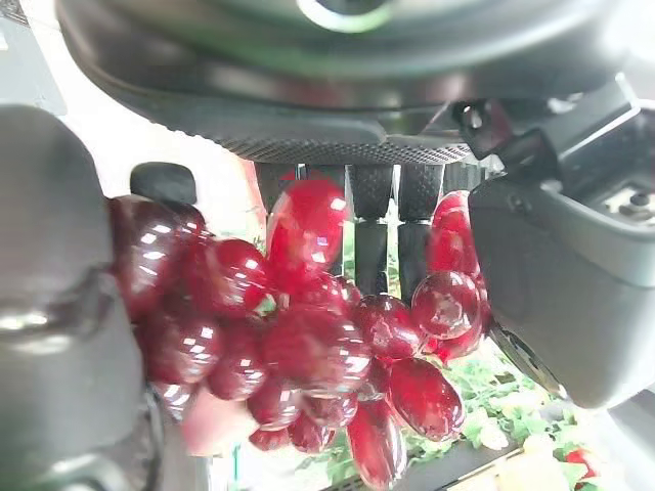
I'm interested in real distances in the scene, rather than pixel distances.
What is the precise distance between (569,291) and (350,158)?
6.0 centimetres

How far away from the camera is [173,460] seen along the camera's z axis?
68 millimetres

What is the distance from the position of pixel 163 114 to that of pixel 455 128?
0.188ft

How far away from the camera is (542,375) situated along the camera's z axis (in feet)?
0.26

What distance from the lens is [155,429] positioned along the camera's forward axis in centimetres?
6.6

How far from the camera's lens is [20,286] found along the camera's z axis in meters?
0.05

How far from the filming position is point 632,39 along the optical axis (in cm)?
4.4

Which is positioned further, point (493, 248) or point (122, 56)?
point (493, 248)

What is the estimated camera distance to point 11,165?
0.05 m

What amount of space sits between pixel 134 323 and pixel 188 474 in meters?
0.04

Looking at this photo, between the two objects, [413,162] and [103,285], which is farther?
[413,162]

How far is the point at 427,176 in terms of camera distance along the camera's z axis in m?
0.11

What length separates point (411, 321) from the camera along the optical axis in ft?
0.31

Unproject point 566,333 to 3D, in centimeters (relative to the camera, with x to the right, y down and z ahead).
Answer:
(4.8, 1.6, 6.8)

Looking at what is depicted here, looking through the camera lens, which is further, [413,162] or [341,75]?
[413,162]

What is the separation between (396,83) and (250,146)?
0.04 m

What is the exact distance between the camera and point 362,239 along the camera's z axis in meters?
0.13

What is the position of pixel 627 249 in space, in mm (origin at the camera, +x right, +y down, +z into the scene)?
(46, -1, 51)

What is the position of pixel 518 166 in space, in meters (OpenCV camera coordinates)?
(0.035, -0.019, 0.064)

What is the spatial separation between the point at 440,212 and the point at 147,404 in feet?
0.35

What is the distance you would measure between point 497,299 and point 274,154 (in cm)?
7.1
